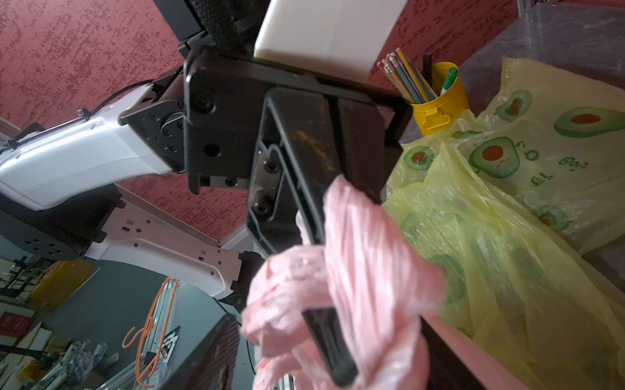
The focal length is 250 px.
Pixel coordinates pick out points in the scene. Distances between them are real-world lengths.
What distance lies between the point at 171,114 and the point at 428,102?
15.95 inches

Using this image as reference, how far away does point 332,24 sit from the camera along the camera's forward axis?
0.297 feet

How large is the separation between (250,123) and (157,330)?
914 mm

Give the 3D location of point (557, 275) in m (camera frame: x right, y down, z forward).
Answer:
(0.261, 0.079, 0.268)

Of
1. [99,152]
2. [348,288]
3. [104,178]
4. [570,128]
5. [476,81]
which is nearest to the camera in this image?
[348,288]

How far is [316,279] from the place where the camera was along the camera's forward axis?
63mm

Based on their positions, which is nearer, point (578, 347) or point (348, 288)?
point (348, 288)

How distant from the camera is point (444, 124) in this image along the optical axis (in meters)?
0.426

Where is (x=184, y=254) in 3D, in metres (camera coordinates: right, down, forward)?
(-0.192, 0.083, 0.387)

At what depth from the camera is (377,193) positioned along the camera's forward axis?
82 mm

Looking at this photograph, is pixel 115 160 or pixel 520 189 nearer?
pixel 115 160

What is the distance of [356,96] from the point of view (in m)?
0.100

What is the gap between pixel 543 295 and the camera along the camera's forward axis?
0.908 ft

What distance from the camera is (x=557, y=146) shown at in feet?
1.068

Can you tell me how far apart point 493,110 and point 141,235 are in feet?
1.782

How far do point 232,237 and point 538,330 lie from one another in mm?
737

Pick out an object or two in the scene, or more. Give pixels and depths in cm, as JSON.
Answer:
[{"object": "pencil cup", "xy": [442, 100], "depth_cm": 40.1}]

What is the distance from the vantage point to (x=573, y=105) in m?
0.299
